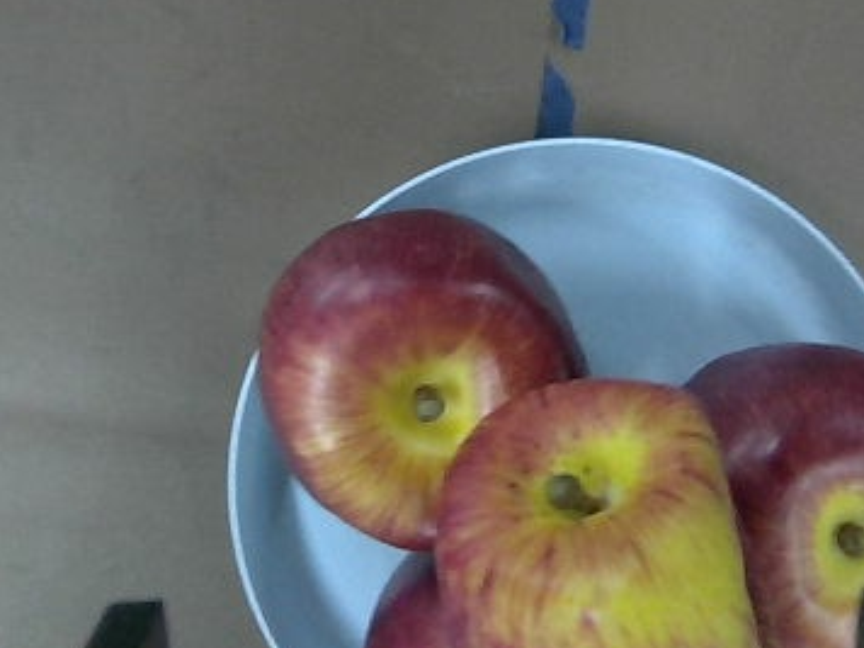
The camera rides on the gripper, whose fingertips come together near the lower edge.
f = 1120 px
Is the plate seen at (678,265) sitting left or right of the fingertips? right
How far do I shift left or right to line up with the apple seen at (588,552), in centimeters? 1.5 centimeters to the right
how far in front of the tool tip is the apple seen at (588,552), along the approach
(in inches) approx. 1.1 inches
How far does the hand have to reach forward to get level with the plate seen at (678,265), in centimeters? approx. 14.7 centimeters
